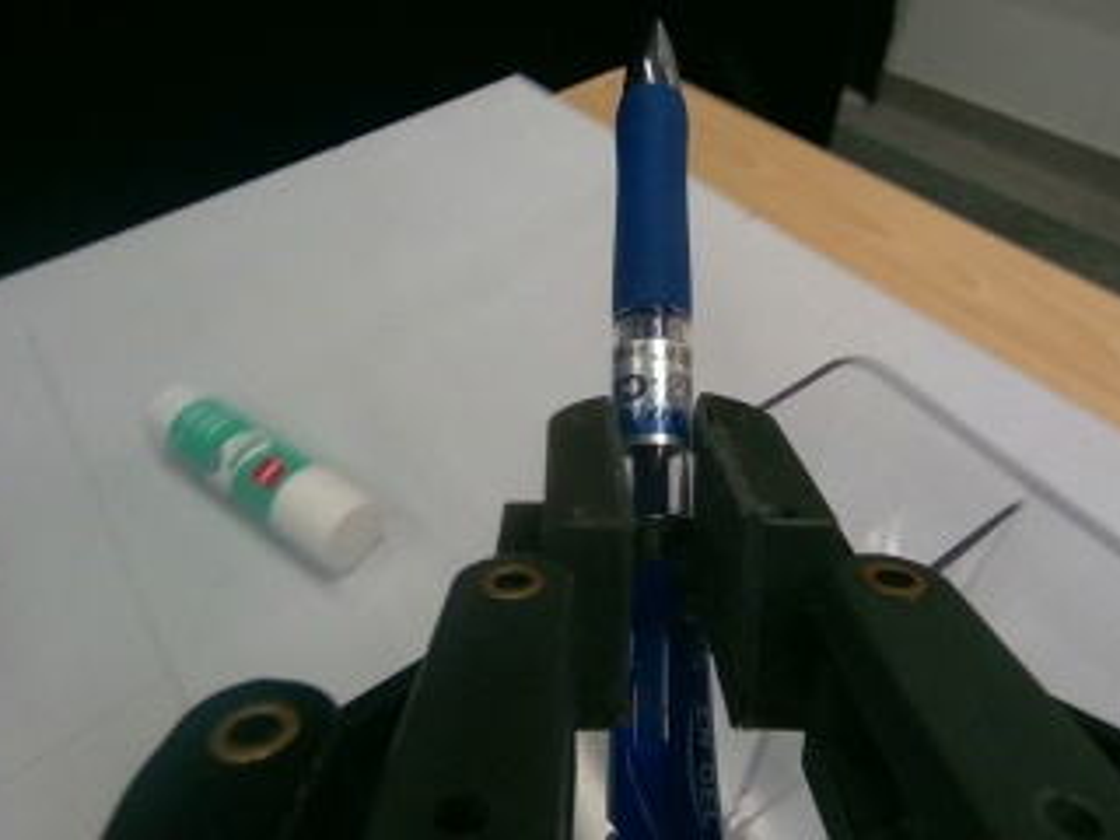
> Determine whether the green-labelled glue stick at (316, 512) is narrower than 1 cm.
No.
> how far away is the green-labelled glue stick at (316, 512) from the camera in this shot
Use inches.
It's 9.3 in away.
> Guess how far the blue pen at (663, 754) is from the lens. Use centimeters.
Estimated at 7.9 cm.
